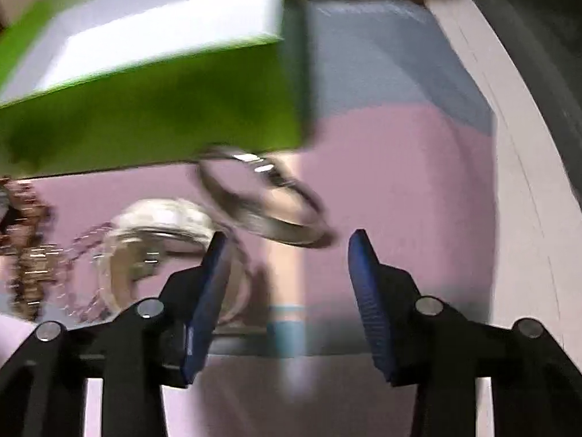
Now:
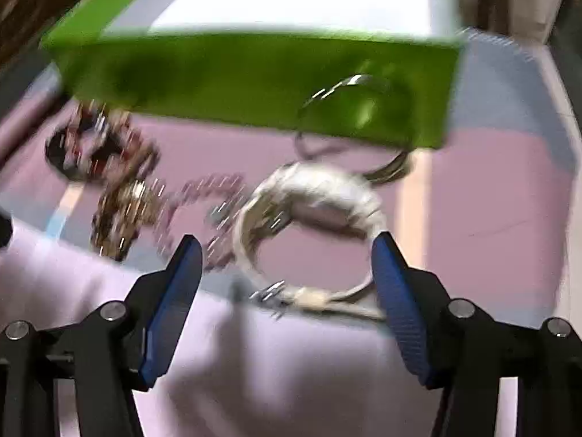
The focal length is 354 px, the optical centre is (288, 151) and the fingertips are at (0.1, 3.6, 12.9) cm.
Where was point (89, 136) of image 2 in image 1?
out of view
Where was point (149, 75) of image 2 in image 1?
[34, 140]
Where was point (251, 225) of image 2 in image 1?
[126, 267]
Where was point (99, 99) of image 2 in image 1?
[1, 173]
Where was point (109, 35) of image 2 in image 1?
out of view
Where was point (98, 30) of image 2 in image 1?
out of view
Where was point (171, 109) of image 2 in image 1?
[62, 167]
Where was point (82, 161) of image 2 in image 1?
out of view
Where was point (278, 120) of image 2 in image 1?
[146, 155]
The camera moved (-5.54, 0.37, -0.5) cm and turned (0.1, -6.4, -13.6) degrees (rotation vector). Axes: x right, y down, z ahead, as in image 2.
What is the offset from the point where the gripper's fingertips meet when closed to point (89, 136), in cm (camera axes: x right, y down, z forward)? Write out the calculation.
Same point in image 1: out of view, so can't triangulate
Estimated depth ≈ 21.1 cm
Right of the camera ≈ -13.4 cm
Down from the camera ≈ -1.0 cm
Offset = (right, down, depth) - fingertips = (-13.4, -1.0, 21.1) - (0.1, 3.6, 12.9) = (-13.5, -4.6, 8.2) cm
If I closed now, would that point be between the fingertips? no
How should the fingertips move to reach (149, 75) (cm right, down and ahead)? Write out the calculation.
Same point in image 1: (34, 140)
Lens distortion: too large to triangulate
Estimated depth ≈ 20.3 cm
Right of the camera ≈ -8.6 cm
Down from the camera ≈ -4.7 cm
Offset = (right, down, depth) - fingertips = (-8.6, -4.7, 20.3) - (0.1, 3.6, 12.9) = (-8.7, -8.3, 7.4) cm
If I closed now, would that point be between the fingertips? no
